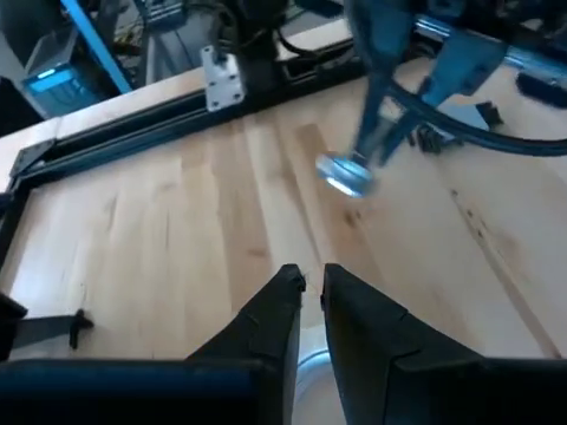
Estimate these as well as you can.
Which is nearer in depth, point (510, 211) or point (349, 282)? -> point (349, 282)
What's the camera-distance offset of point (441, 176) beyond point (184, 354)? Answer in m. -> 0.051
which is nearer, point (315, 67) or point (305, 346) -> point (305, 346)
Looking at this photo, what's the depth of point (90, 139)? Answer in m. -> 0.551
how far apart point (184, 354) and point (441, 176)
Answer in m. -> 0.283
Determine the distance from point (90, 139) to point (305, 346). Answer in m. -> 0.445
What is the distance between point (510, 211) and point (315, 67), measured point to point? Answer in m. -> 0.303
